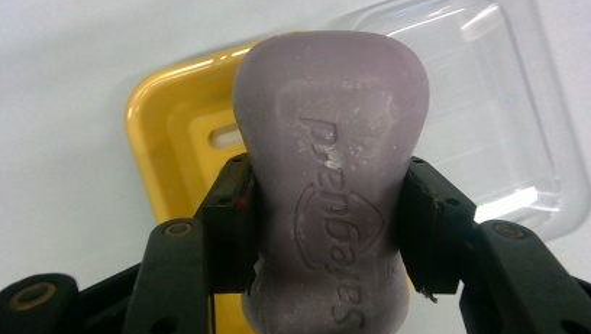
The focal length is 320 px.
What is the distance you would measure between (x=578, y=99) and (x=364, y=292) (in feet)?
0.56

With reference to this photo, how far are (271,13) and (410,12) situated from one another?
0.229 ft

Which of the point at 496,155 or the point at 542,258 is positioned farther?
the point at 496,155

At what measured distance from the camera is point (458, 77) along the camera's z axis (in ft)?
0.53

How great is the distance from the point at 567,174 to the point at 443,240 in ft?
0.48

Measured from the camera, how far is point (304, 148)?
0.08 m

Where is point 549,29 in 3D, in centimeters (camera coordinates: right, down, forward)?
(13.2, -7.1, 16.2)

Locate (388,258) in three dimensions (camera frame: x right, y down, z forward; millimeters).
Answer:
(24, 24, 82)

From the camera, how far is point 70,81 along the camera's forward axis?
0.15m

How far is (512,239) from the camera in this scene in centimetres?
6.5

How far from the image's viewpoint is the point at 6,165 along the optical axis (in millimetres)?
154

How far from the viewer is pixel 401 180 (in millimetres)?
83

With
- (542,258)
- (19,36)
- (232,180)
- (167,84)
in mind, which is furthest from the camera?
(19,36)

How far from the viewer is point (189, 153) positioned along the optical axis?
143 mm

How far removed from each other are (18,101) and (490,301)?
205mm

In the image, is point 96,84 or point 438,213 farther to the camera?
point 96,84

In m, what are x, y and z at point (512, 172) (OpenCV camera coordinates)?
(0.115, 0.003, 0.165)

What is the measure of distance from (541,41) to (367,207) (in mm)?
158

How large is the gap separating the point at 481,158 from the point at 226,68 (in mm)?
135

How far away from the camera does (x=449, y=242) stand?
2.80 inches

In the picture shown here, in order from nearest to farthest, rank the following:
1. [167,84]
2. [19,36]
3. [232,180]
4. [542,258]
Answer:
[542,258] < [232,180] < [167,84] < [19,36]

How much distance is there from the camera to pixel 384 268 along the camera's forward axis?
0.263 ft
